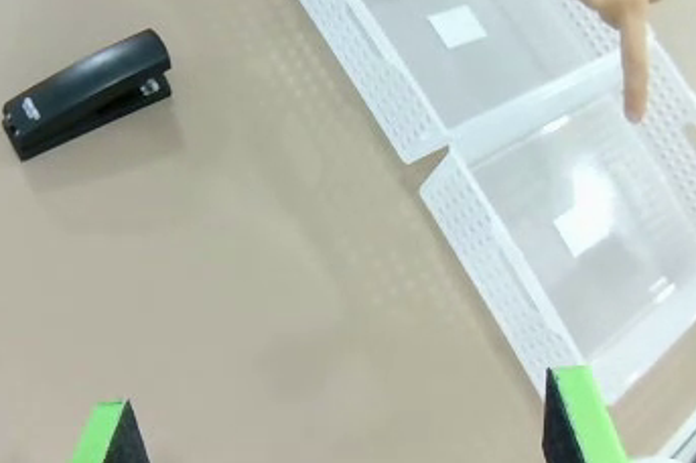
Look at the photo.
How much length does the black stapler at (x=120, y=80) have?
About 11.9 cm
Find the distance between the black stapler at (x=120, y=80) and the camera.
About 46.8 cm
